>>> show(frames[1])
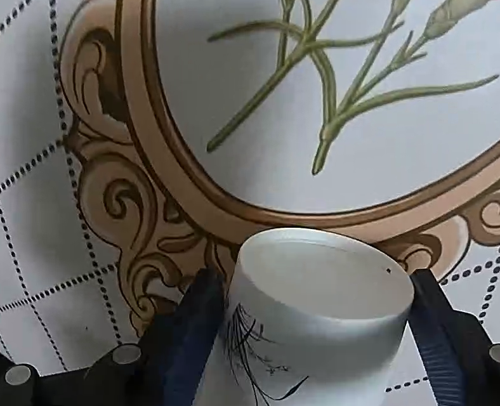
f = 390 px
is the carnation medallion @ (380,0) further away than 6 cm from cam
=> Yes
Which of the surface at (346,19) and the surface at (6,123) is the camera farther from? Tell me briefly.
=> The surface at (6,123), I'd say.
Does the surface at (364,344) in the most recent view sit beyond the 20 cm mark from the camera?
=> No
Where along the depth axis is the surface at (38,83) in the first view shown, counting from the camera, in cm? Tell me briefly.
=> 14.1 cm from the camera.
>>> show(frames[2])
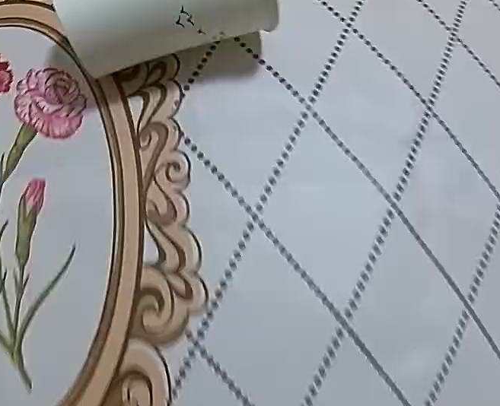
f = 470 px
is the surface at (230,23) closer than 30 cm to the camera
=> Yes
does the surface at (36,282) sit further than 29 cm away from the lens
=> No
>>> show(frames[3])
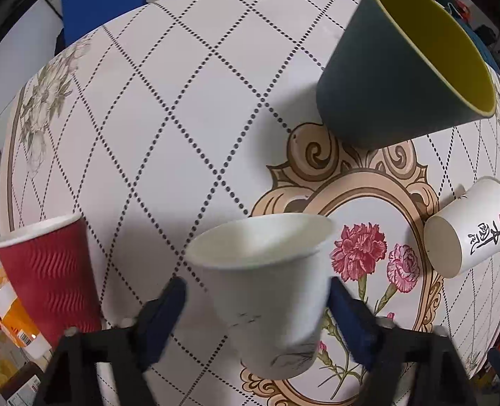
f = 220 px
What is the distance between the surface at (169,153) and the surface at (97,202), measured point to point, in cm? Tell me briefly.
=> 8.5 cm or so.
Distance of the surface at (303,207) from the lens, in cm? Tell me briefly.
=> 15.6 cm, roughly.
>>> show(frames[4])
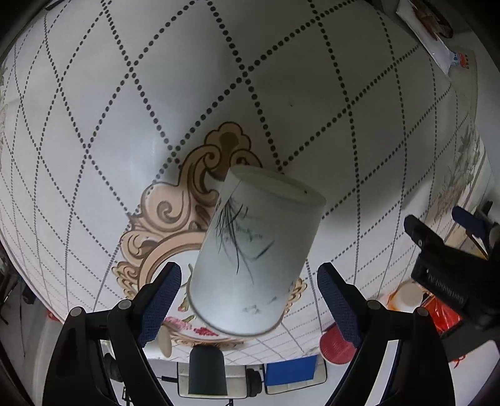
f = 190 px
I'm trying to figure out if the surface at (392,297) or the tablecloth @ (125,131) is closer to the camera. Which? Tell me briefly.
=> The tablecloth @ (125,131), I think.
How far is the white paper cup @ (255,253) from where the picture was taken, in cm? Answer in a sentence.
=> The camera is 8.5 cm from the white paper cup @ (255,253).
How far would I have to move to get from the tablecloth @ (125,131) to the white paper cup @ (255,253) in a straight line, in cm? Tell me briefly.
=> Best guess: 10.9 cm.
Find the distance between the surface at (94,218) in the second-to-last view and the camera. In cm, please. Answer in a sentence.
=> Its depth is about 16.2 cm.
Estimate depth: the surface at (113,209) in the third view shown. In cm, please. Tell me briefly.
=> Depth: 16.1 cm.
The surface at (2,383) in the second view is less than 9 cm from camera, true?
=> No
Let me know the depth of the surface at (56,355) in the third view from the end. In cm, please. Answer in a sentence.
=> I'd say 20.0 cm.
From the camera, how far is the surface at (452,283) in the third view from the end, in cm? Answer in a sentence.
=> That's 22.6 cm.
